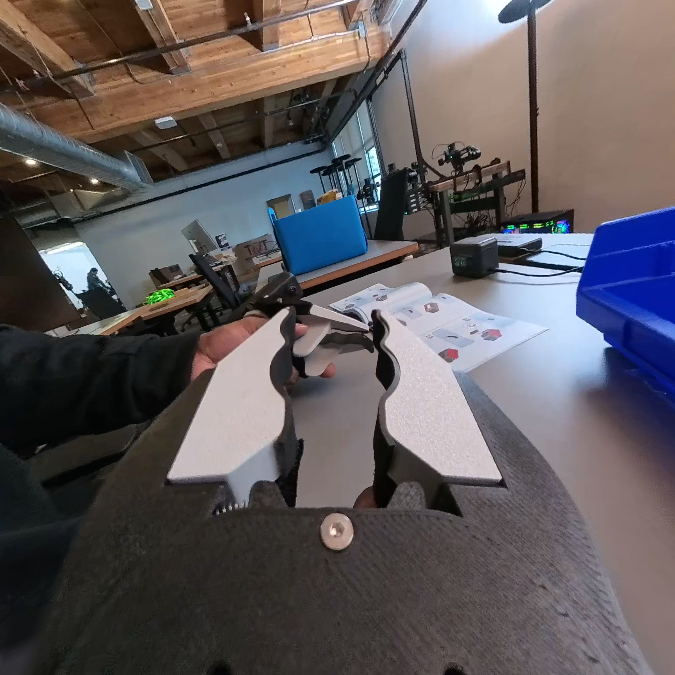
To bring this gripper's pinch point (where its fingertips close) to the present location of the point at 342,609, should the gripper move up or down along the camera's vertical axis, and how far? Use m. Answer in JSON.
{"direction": "down", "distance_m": 0.055}

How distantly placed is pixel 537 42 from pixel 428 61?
1.579 metres

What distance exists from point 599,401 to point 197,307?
3.002m

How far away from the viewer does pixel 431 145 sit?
394.5 centimetres

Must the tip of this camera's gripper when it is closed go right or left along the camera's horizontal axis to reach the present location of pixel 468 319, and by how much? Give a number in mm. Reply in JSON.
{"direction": "right", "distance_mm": 173}

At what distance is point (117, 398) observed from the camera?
0.965 ft

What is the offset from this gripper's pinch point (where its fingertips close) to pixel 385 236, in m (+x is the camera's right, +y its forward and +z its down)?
(0.286, 1.512, -0.578)

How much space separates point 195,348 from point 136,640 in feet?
0.948

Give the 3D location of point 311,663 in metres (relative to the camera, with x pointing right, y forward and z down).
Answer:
(-0.003, 0.038, 0.043)

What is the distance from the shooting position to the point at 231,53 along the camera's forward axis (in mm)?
3716

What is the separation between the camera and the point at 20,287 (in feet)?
5.781

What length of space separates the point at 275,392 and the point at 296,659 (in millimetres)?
55

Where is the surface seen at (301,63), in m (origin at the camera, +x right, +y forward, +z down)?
(-0.494, 3.920, -3.789)

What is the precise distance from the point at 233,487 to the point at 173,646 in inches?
1.02

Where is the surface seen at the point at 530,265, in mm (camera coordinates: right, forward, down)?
(342, 502, -127)

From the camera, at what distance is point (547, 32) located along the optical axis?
2245 millimetres

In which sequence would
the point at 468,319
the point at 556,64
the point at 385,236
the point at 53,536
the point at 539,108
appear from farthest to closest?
the point at 539,108
the point at 556,64
the point at 385,236
the point at 468,319
the point at 53,536

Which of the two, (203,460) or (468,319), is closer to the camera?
(203,460)

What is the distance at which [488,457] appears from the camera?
68 millimetres

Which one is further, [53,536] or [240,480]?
[53,536]

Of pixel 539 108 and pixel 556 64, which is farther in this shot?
pixel 539 108

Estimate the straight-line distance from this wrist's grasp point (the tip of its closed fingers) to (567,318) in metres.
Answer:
0.298

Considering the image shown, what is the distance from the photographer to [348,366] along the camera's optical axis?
356 millimetres

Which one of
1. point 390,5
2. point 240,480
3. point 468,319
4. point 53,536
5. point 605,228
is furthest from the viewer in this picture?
point 390,5

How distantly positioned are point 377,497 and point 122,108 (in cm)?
544.6

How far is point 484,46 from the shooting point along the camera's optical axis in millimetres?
2746

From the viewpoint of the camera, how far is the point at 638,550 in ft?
0.423
